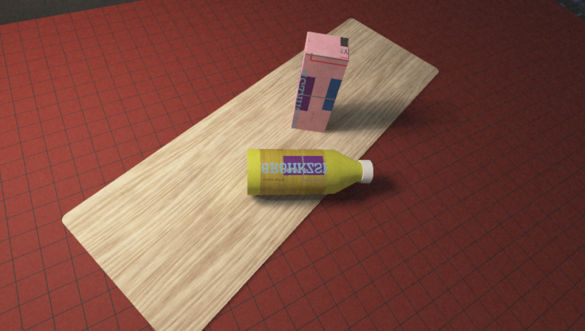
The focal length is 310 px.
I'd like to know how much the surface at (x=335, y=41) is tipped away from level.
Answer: around 0°
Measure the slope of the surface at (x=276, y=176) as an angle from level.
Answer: around 42°
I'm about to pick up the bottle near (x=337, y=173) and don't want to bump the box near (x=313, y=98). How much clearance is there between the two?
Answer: around 0.055 metres
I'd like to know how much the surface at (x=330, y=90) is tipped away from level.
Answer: around 90°
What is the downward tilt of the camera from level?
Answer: around 58°
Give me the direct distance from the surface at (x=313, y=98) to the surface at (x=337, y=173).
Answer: around 0.107 metres
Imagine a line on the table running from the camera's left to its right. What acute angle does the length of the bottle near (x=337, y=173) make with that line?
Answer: around 4°
